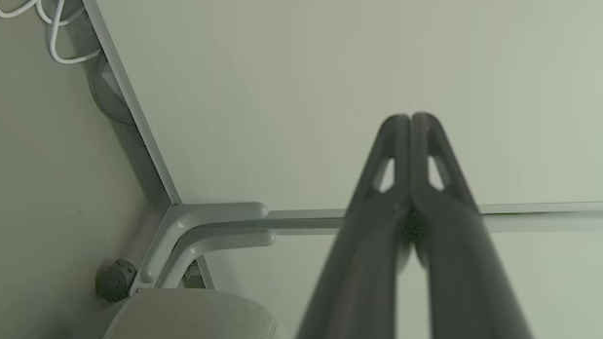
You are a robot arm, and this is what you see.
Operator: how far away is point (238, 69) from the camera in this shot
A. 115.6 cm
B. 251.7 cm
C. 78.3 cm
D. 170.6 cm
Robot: C
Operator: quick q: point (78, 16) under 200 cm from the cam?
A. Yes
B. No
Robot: A
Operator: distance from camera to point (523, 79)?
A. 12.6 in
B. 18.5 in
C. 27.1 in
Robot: C
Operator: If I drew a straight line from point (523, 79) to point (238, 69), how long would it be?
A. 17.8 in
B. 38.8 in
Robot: A
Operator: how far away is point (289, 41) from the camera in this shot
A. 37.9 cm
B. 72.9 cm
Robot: B
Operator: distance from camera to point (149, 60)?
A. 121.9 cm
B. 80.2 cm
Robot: B
